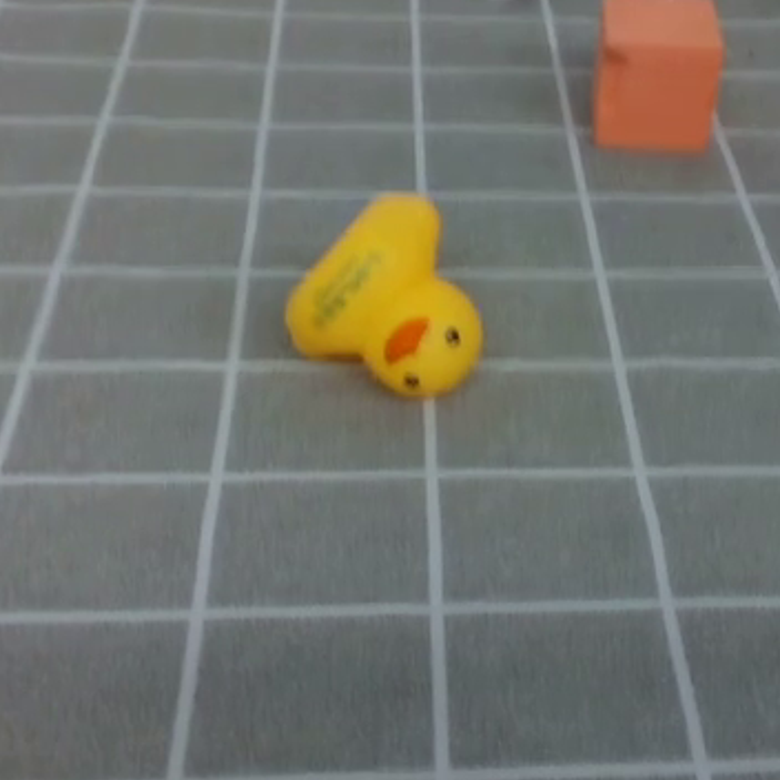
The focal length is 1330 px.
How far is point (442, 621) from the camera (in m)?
0.28
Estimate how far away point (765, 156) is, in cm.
43.3
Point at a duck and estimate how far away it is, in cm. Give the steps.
Position in the image: (373, 302)
Opposite edges: (330, 246), (470, 368)
Apparent size = √((470 - 330)² + (368 - 246)²) = 186 px
Actual size ≈ 4.5 cm
Distance = focal length × actual size / apparent size = 1330 × 4.5 / 186 = 32.2 cm
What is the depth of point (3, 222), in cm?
38.3
